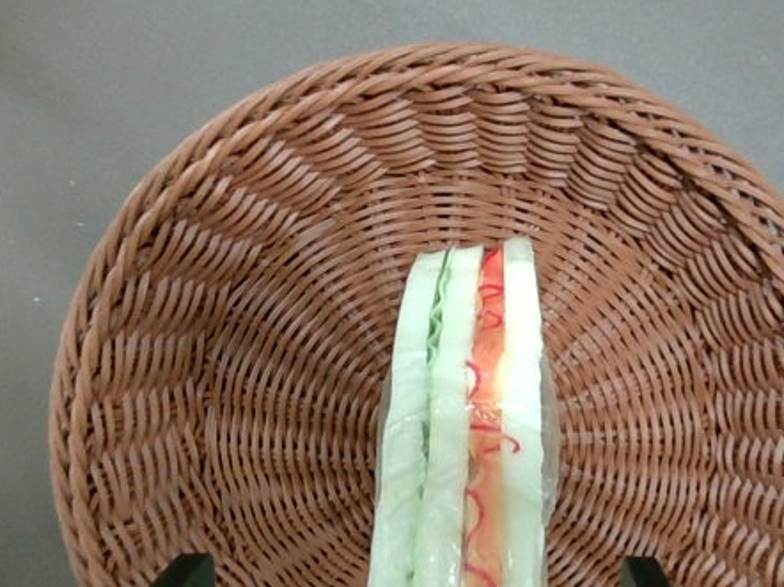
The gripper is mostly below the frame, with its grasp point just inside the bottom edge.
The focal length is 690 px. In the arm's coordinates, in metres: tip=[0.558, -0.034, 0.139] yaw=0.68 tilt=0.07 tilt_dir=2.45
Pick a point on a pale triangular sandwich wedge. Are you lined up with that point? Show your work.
Pale triangular sandwich wedge: at (456, 470)
Where the gripper would land: (431, 529)
Offset right in the picture ≈ 0.006 m
Offset up in the picture ≈ 0.013 m
Picture right, in the arm's axes = (cos(yaw), sin(yaw)) = (cos(0.68), sin(0.68)) = (0.778, 0.629)
Picture up, in the arm's axes = (-sin(yaw), cos(yaw)) = (-0.629, 0.778)
Move = offset right · picture right + offset up · picture up = 0.006 · (0.778, 0.629) + 0.013 · (-0.629, 0.778) = (-0.004, 0.014) m
Target = tip + move = (0.558, -0.034) + (-0.004, 0.014) = (0.554, -0.020) m
Length of the move = √((-0.004)² + 0.014²) = 0.015 m
Lined up (within 0.02 m)? 0.015 < 0.02, so yes
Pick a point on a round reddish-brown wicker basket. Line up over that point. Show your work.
Round reddish-brown wicker basket: at (224, 357)
Where the gripper would land: (431, 529)
Offset right in the picture ≈ -0.094 m
Offset up in the picture ≈ 0.036 m
Picture right, in the arm's axes = (cos(yaw), sin(yaw)) = (cos(0.68), sin(0.68)) = (0.778, 0.629)
Picture up, in the arm's axes = (-sin(yaw), cos(yaw)) = (-0.629, 0.778)
Move = offset right · picture right + offset up · picture up = -0.094 · (0.778, 0.629) + 0.036 · (-0.629, 0.778) = (-0.096, -0.031) m
Target = tip + move = (0.558, -0.034) + (-0.096, -0.031) = (0.462, -0.065) m
Length of the move = √((-0.096)² + (-0.031)²) = 0.101 m
Lined up already (within 0.02 m)? 0.101 ≥ 0.02, so no
